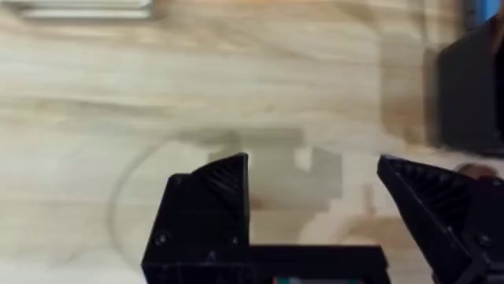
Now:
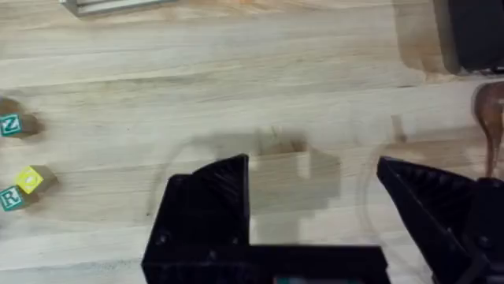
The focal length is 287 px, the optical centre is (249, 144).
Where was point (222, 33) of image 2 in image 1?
[187, 65]
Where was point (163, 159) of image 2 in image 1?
[93, 200]
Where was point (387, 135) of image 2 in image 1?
[353, 206]
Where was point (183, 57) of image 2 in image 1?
[138, 86]
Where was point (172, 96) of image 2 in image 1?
[117, 128]
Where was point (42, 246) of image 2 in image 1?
out of view
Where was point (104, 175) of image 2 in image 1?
[19, 210]
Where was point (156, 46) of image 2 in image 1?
[108, 68]
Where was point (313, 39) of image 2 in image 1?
[288, 88]
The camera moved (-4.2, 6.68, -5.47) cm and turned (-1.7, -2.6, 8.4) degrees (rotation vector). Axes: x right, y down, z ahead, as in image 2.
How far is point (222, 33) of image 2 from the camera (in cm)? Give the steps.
In image 1: (187, 65)
Lens distortion: small
Without the rotation = (187, 65) rotated by (1.7, 2.6, -8.4) degrees = (189, 66)
Parallax in x = 189 − 222 = -33 px
Pixels from centre = 189 − 249 = -60 px
Depth = (focal length × move right − pixels from centre × move ahead) ÷ parallax = (287 × (-4.2) − (-60) × (-5.47)) ÷ (-33) = (-1205.4 − 328.2) ÷ (-33) = -1533.6 ÷ (-33) = 46.5 cm
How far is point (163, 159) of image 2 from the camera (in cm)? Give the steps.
In image 1: (93, 200)
Lens distortion: small
Without the rotation = (93, 200) rotated by (1.7, 2.6, -8.4) degrees = (119, 211)
Parallax in y = 211 − 159 = 52 px
Pixels from centre = 211 − 144 = 67 px
Depth = (focal length × move down − pixels from centre × move ahead) ÷ parallax = (287 × 6.68 − 67 × (-5.47)) ÷ 52 = (1917.16 − (-366.49)) ÷ 52 = 2283.65 ÷ 52 = 43.9 cm
